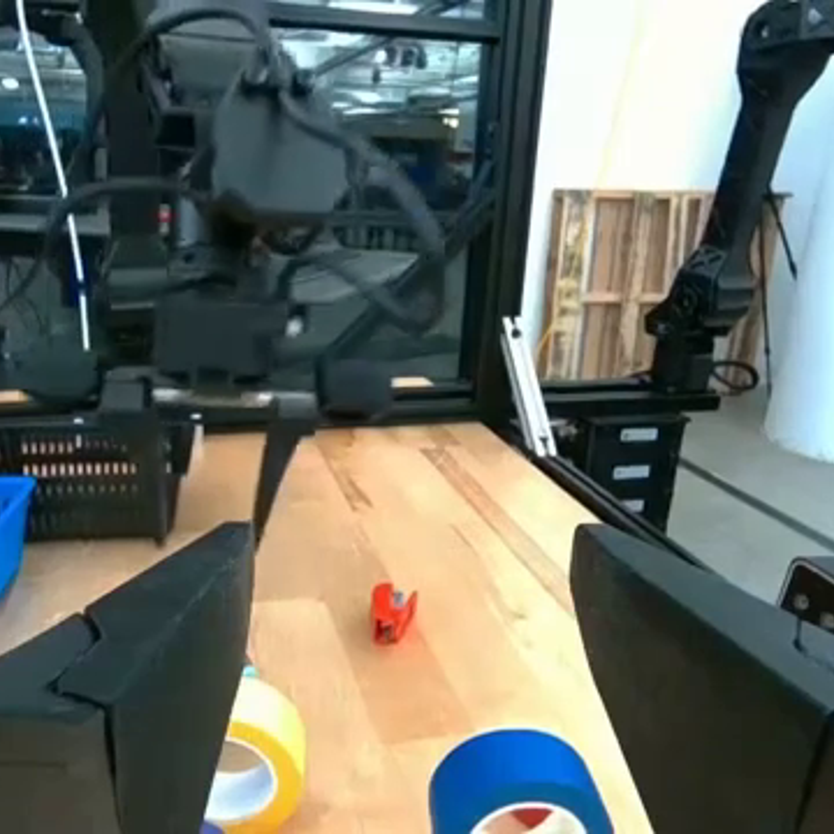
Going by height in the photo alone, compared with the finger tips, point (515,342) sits higher.
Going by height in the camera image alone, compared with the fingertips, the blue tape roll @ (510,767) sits lower.
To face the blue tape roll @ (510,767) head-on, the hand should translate 1.9 inches right and 5.8 inches down.
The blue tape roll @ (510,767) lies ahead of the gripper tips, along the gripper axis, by 4.3 inches.
